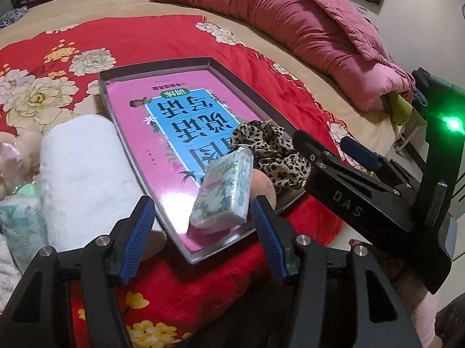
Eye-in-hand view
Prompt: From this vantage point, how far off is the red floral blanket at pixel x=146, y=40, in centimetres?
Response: approximately 47.6 cm

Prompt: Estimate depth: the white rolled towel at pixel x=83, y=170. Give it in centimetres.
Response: approximately 12.9 cm

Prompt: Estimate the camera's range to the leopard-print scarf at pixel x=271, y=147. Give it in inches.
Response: approximately 9.3 in

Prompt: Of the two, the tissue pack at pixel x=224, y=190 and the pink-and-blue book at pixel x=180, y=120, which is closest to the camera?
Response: the tissue pack

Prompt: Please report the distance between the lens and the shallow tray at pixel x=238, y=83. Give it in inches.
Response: approximately 13.8 in

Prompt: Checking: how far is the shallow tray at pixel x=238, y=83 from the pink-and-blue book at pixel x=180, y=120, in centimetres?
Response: approximately 13.8 cm

